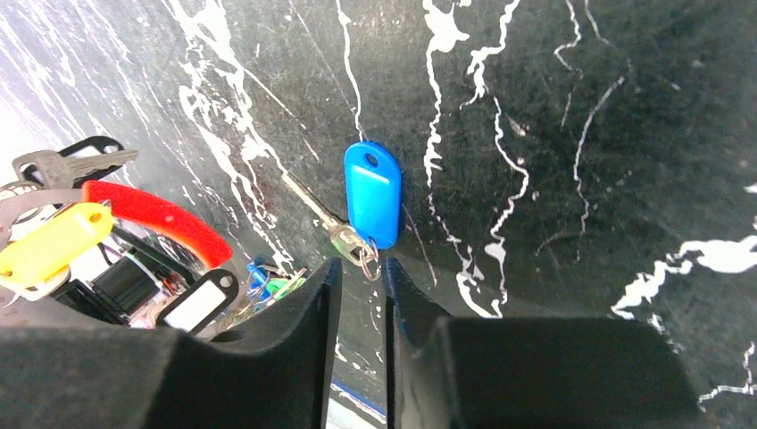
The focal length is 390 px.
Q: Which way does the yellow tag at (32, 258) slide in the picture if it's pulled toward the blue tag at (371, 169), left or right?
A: right
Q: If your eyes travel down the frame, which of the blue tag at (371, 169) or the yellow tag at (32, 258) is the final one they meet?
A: the yellow tag
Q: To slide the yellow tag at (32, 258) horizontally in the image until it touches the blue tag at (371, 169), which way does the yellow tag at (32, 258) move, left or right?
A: right
